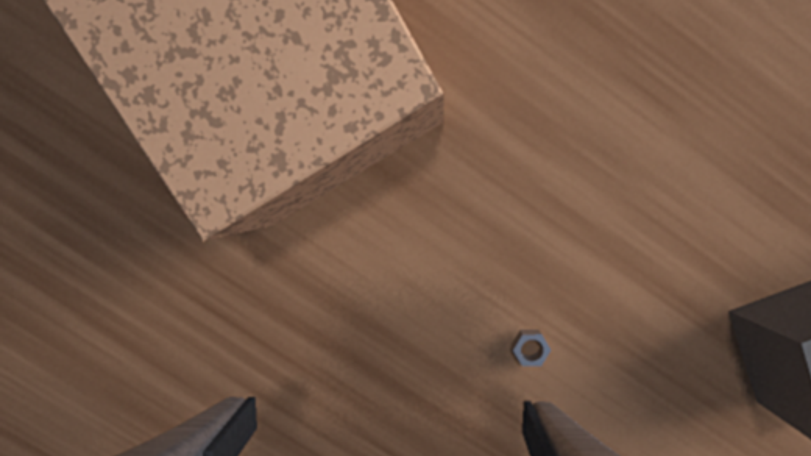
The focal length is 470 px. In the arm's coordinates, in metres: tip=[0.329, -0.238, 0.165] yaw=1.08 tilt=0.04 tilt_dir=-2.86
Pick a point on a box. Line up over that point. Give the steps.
Box: at (219, 10)
Spot straight below the gripper: (409, 334)
Error right in the image ~ -0.045 m
Error up in the image ~ 0.103 m
Image right, in the arm's axes = (cos(yaw), sin(yaw)) = (cos(1.08), sin(1.08)) = (0.471, 0.882)
Image up, in the arm's axes = (-sin(yaw), cos(yaw)) = (-0.882, 0.471)
Move = error right * image right + error up * image up = -0.045 * (0.471, 0.882) + 0.103 * (-0.882, 0.471) = (-0.112, 0.009) m
Target = tip + move = (0.329, -0.238) + (-0.112, 0.009) = (0.217, -0.229) m
Length of the move = sqrt((-0.112)**2 + 0.009**2) = 0.112 m
Lined up before the move (within 0.02 m)? 0.112 >= 0.02, so no
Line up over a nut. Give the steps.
Nut: at (531, 358)
Spot straight below the gripper: (409, 334)
Error right in the image ~ 0.049 m
Error up in the image ~ -0.007 m
Image right, in the arm's axes = (cos(yaw), sin(yaw)) = (cos(1.08), sin(1.08)) = (0.471, 0.882)
Image up, in the arm's axes = (-sin(yaw), cos(yaw)) = (-0.882, 0.471)
Move = error right * image right + error up * image up = 0.049 * (0.471, 0.882) + (-0.007) * (-0.882, 0.471) = (0.029, 0.040) m
Target = tip + move = (0.329, -0.238) + (0.029, 0.040) = (0.358, -0.198) m
Length of the move = sqrt(0.029**2 + 0.040**2) = 0.049 m
Lined up before the move (within 0.02 m)? 0.049 >= 0.02, so no
